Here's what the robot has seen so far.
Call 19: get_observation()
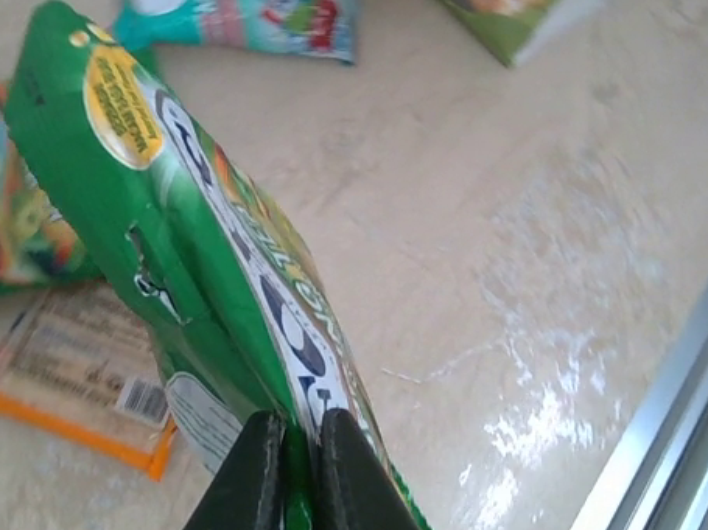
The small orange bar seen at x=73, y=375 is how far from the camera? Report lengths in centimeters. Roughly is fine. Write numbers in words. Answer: twenty-eight centimetres
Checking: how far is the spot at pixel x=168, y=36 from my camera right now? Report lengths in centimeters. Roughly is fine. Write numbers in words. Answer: thirty-four centimetres
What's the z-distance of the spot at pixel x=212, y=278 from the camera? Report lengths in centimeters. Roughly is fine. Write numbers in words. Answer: eight centimetres
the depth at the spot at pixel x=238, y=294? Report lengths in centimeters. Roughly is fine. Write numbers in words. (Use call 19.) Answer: nine centimetres
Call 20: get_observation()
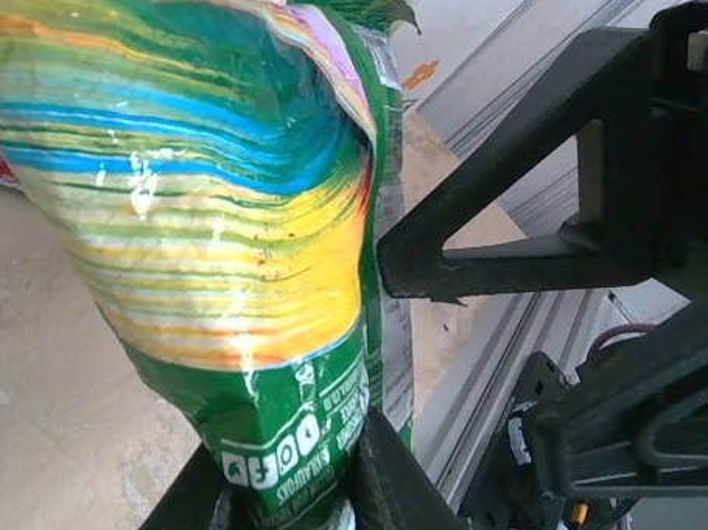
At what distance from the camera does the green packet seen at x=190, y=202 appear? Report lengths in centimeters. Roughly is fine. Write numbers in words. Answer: six centimetres
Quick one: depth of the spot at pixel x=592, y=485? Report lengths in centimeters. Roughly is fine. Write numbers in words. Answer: ten centimetres
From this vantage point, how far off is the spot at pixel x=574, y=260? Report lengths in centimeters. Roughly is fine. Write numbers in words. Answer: fifteen centimetres
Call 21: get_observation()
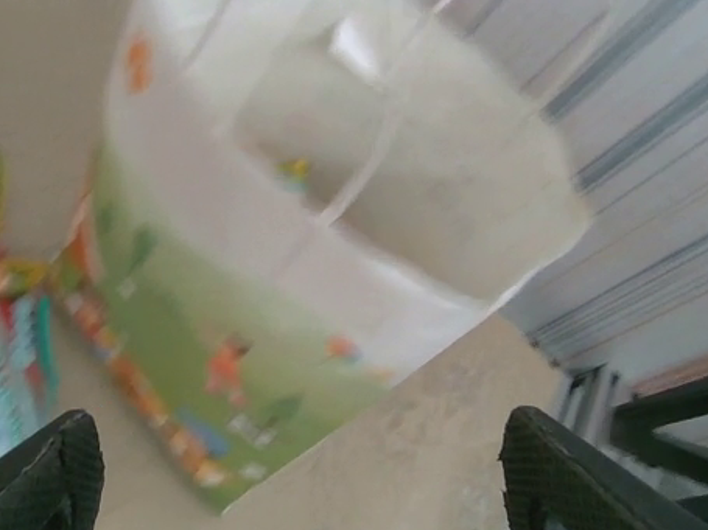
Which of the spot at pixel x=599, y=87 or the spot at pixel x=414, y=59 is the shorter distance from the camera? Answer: the spot at pixel x=414, y=59
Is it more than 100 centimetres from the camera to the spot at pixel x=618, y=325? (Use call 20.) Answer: no
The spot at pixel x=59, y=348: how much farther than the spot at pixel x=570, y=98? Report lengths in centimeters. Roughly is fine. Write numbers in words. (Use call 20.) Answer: seventeen centimetres
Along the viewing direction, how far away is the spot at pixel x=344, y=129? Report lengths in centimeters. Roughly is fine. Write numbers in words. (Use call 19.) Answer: thirty-seven centimetres
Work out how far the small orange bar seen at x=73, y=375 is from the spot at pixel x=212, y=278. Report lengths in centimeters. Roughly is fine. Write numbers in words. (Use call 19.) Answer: twenty-three centimetres
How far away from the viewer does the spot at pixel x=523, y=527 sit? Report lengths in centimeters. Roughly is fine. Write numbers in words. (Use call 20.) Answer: forty-four centimetres
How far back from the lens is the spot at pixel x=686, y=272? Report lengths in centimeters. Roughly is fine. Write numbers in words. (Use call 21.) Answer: sixty-one centimetres
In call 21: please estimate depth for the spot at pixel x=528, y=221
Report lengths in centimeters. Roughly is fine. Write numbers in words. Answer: thirty-two centimetres
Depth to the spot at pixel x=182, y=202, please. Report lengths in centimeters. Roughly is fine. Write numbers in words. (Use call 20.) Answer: six centimetres
